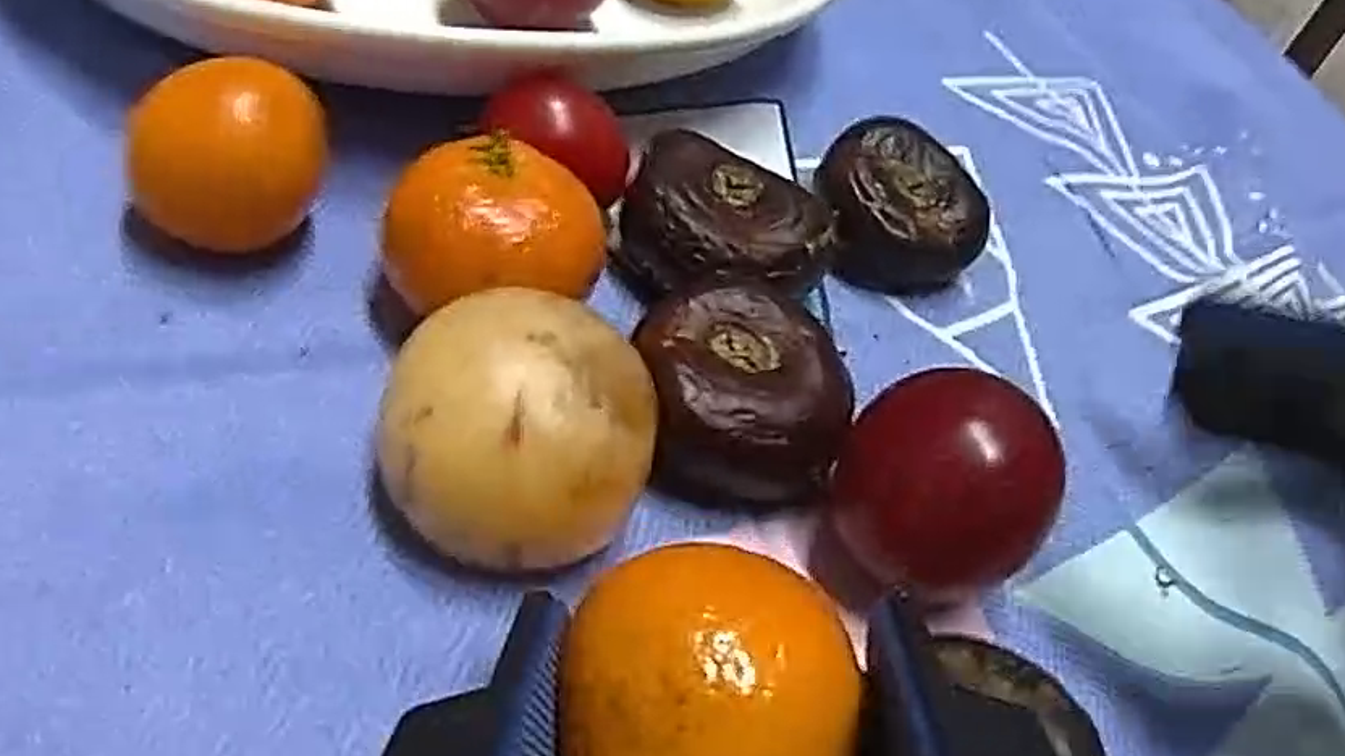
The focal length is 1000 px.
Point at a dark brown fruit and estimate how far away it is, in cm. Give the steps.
Pixel: (707, 214)
Edges: (627, 189), (814, 282)
Apparent size = √((814 - 627)² + (282 - 189)²) = 209 px
Real size ≈ 4.0 cm
Depth = focal length · real size / apparent size = 1000 · 4.0 / 209 = 19.1 cm
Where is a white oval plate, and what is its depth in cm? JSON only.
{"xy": [383, 31], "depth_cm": 16.8}
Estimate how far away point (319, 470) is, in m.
0.146
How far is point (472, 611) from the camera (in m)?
0.140
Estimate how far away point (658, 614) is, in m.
0.108
